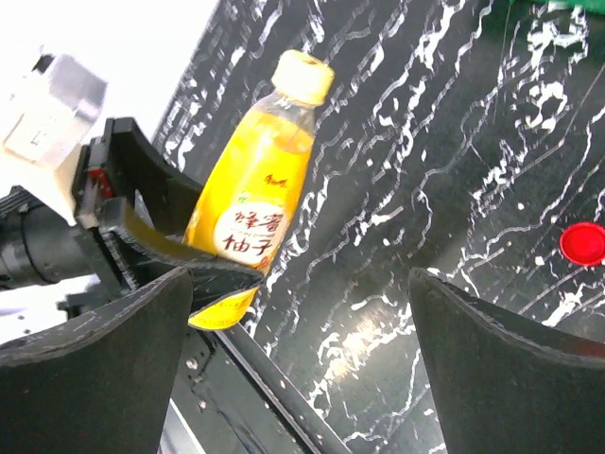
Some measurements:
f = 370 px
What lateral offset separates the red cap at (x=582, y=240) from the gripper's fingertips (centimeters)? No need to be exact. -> right by 22 centimetres
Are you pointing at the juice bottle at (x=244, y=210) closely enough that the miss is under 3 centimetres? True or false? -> false
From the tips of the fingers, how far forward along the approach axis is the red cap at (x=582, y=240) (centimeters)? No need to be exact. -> around 10 centimetres
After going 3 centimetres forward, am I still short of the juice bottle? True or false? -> true
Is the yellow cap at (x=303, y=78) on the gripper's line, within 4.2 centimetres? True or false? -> true
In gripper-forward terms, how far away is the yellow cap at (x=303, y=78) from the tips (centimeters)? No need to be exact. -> around 11 centimetres
